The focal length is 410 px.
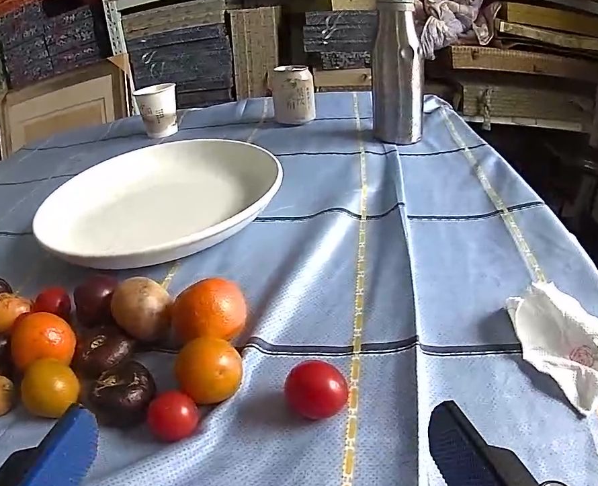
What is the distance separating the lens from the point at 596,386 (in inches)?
7.39

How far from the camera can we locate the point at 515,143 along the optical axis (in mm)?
1446

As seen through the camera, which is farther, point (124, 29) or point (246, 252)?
point (124, 29)

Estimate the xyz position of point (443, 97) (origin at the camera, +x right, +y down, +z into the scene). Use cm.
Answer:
(53.7, -54.6, 141.1)

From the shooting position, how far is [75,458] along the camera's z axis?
84 mm

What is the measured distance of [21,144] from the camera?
1.401 meters

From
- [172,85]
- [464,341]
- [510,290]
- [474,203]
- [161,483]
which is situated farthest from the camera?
[172,85]

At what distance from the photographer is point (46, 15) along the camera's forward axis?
1311 millimetres

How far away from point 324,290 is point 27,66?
182.9 centimetres

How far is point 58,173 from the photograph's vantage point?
1.881 ft

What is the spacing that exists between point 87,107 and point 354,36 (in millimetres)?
1005

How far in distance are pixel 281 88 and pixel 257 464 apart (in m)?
0.545

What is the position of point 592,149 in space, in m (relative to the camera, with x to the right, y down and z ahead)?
(1.195, -0.413, 1.343)

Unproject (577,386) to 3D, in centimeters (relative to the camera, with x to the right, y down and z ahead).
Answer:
(17.0, 7.9, 19.6)

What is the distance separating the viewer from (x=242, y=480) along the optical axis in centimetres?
17.3

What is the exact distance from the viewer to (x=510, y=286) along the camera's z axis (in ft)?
0.927

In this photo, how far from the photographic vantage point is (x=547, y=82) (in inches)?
49.39

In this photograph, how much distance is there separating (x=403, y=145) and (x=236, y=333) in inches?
15.57

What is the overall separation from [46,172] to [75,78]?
1025 mm

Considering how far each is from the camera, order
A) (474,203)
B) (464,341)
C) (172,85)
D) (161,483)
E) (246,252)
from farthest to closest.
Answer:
1. (172,85)
2. (474,203)
3. (246,252)
4. (464,341)
5. (161,483)

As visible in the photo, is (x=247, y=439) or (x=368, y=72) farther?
(x=368, y=72)

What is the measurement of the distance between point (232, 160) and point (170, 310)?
0.258 m

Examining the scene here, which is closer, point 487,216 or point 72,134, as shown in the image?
point 487,216
